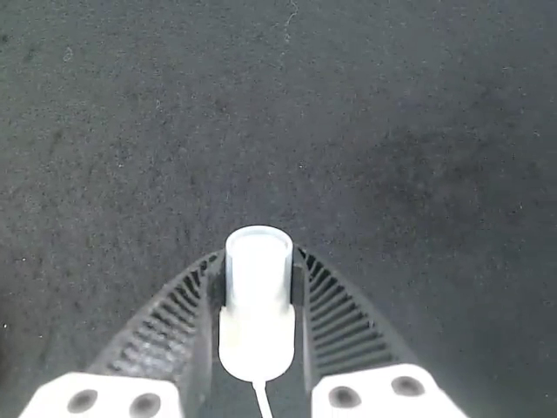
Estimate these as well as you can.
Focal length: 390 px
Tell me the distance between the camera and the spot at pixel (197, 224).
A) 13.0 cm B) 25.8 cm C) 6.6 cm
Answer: B
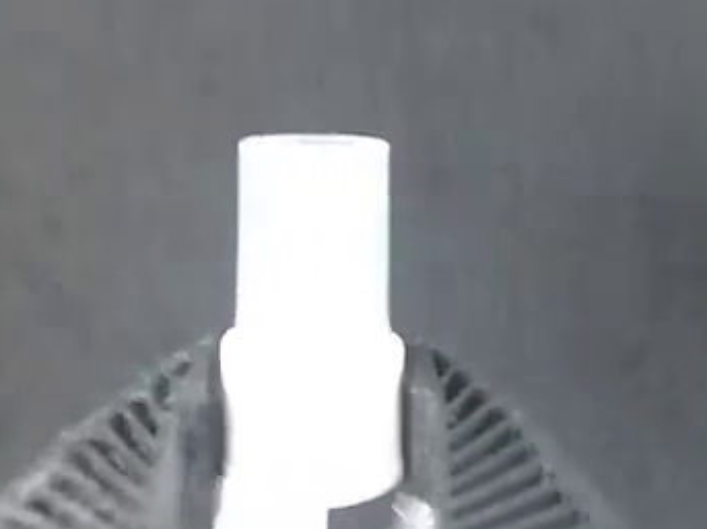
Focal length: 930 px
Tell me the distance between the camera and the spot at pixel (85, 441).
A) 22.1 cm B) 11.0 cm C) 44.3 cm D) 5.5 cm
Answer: B
